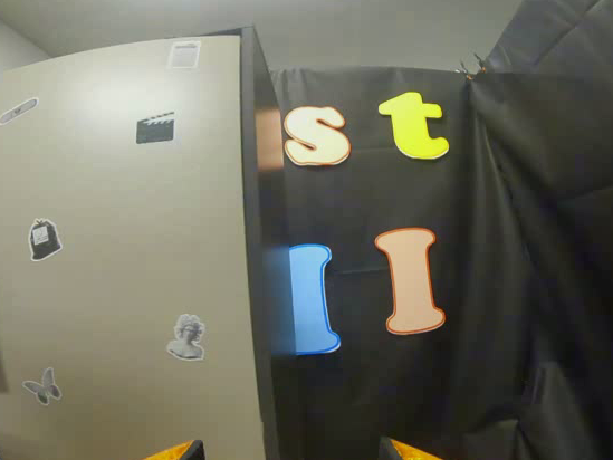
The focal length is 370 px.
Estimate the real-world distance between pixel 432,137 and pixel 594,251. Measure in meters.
My estimate is 0.600 meters.
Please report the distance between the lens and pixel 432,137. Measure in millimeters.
It's roughly 981 millimeters from the lens.
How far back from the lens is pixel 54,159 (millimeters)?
Depth: 302 millimeters.
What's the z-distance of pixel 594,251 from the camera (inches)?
I'd estimate 20.4 inches.
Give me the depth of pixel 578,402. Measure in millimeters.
Its depth is about 539 millimeters.
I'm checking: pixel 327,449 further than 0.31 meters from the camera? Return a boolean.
True
